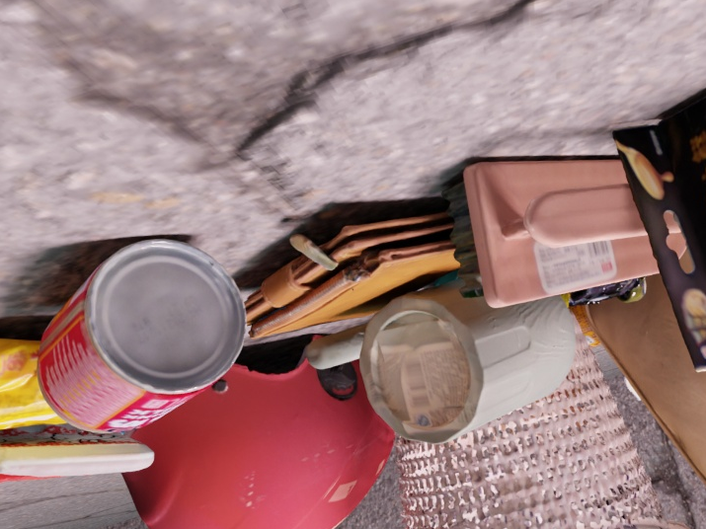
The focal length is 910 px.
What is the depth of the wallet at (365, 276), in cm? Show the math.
Opposite edges: (246, 323), (453, 220)
Real size across the view ≈ 11.8 cm
Apparent size = sqrt((453 - 246)^2 + (323 - 220)^2) = 231 px
Distance = focal length * real size / apparent size = 910 * 11.8 / 231 = 46.5 cm
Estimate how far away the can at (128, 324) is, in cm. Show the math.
Opposite edges: (42, 335), (245, 335)
Real size across the view ≈ 8.9 cm
Apparent size = 245 - 42 = 203 px
Distance = focal length * real size / apparent size = 910 * 8.9 / 203 = 39.9 cm
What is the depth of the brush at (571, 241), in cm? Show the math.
Opposite edges: (471, 242), (636, 206)
Real size across the view ≈ 8.0 cm
Apparent size = sqrt((636 - 471)^2 + (242 - 206)^2) = 169 px
Distance = focal length * real size / apparent size = 910 * 8.0 / 169 = 43.1 cm
